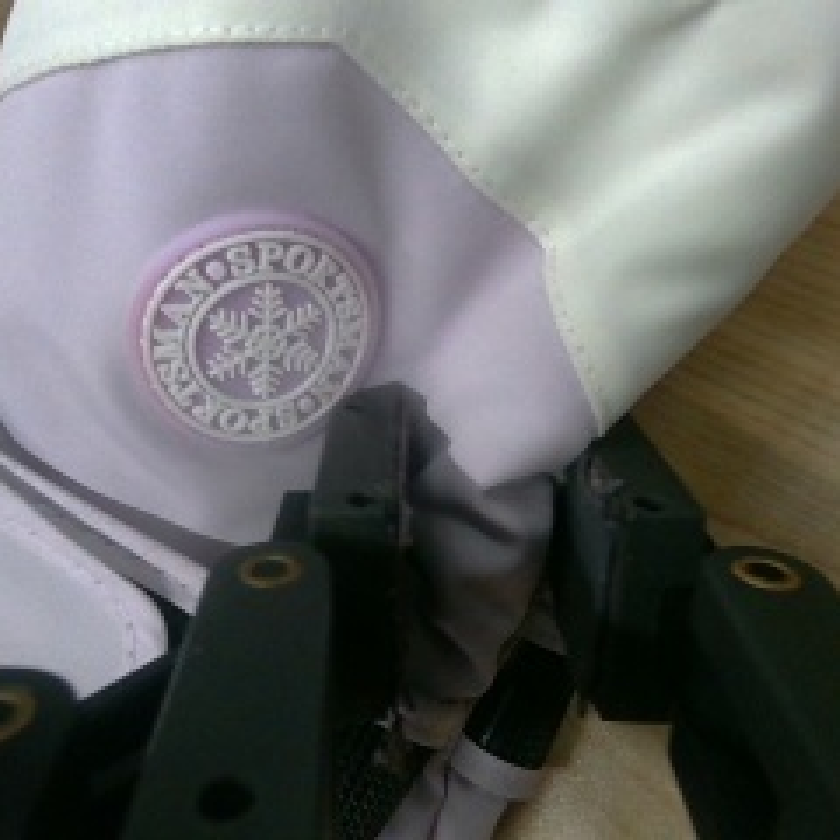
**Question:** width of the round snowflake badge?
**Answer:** 2.7 centimetres

